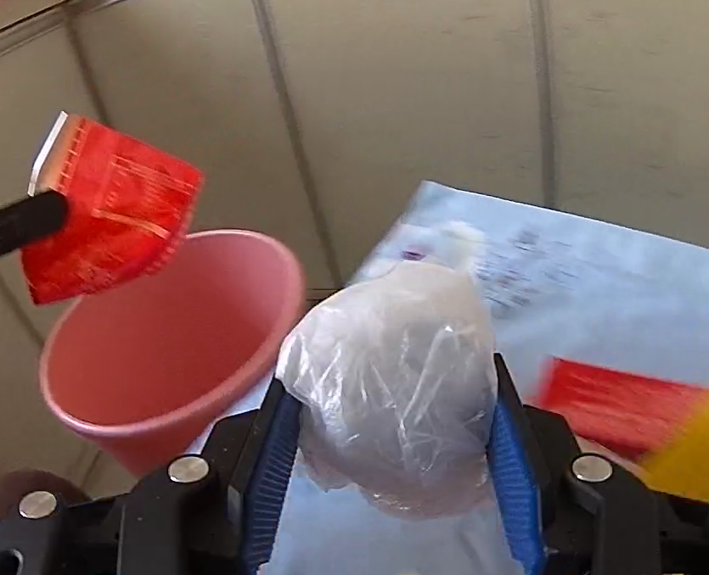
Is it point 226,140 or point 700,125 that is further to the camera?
point 226,140

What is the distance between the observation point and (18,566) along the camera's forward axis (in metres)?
0.058

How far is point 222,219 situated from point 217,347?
0.513 meters

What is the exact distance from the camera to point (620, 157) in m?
0.708

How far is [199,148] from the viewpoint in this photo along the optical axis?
2.883ft

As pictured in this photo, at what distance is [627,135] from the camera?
0.682m

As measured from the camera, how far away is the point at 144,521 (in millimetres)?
69

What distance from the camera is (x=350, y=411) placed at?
0.103 m

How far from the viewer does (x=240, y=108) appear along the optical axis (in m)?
0.809

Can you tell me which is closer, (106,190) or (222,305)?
(106,190)

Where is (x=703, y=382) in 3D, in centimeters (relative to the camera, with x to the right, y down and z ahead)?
(19.1, 5.7, 24.0)

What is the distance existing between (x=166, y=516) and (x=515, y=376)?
0.244 metres

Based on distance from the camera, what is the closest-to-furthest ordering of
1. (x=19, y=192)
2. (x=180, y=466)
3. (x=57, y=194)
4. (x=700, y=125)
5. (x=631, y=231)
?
(x=180, y=466)
(x=57, y=194)
(x=631, y=231)
(x=700, y=125)
(x=19, y=192)

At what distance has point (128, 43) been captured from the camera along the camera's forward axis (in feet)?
2.516

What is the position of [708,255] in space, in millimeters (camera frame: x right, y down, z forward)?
(234, -16, 290)

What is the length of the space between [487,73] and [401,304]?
2.202ft

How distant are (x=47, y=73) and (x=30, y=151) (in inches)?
5.60

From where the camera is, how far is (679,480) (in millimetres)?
138

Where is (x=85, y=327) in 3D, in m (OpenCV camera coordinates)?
(-0.237, 0.040, 0.419)

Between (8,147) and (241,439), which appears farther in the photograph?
(8,147)

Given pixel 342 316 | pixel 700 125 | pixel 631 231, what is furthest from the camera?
pixel 700 125

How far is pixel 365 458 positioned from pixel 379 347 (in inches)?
0.93

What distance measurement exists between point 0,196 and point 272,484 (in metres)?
0.800
